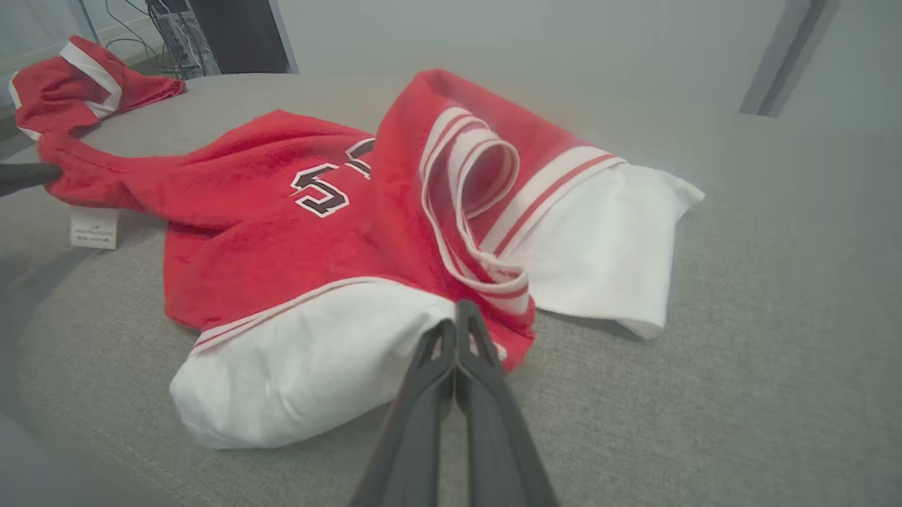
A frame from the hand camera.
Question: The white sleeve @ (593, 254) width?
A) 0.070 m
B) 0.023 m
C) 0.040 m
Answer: A)

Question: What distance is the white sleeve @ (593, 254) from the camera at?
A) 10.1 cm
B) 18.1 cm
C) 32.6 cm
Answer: B)

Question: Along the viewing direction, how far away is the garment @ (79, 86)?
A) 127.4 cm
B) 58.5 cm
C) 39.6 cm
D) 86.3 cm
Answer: C)

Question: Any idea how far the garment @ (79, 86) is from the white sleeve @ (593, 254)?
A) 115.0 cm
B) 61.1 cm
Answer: B)

